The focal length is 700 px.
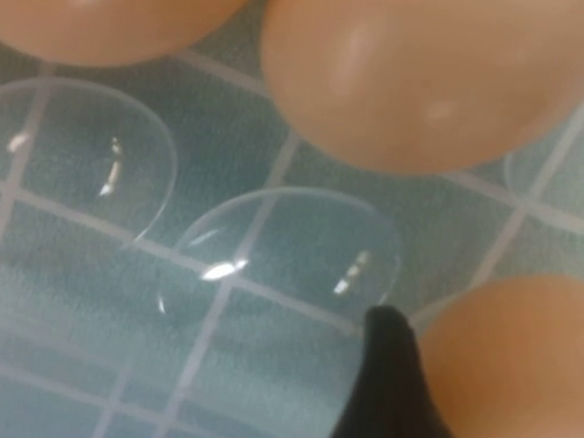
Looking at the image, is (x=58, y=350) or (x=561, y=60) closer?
(x=561, y=60)

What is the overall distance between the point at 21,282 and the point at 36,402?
31 mm

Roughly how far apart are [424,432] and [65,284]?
0.321ft

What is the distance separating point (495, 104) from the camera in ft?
0.31

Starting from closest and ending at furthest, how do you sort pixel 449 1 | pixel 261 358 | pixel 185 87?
pixel 449 1, pixel 185 87, pixel 261 358

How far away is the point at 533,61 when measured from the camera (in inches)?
3.64

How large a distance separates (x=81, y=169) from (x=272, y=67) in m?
0.06

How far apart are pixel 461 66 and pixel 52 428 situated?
0.13 metres

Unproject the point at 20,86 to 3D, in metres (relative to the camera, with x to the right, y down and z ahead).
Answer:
(-0.052, -0.025, 0.134)

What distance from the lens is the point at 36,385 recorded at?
0.16 metres

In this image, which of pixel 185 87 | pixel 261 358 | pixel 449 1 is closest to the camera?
pixel 449 1

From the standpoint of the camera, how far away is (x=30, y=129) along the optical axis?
137 mm

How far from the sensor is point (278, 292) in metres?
0.15

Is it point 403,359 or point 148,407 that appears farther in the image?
point 148,407

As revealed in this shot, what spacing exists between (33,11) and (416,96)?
5.0 centimetres

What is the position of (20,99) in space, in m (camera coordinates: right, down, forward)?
(-0.052, -0.023, 0.135)

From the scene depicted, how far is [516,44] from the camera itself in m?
0.09

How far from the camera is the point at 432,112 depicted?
9.5 centimetres

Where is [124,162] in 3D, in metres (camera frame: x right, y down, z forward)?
(-0.033, -0.011, 0.140)

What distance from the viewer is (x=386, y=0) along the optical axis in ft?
0.30

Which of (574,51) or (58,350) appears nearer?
(574,51)

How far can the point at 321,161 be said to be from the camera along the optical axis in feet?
0.46

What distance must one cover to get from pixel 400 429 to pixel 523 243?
0.08 meters
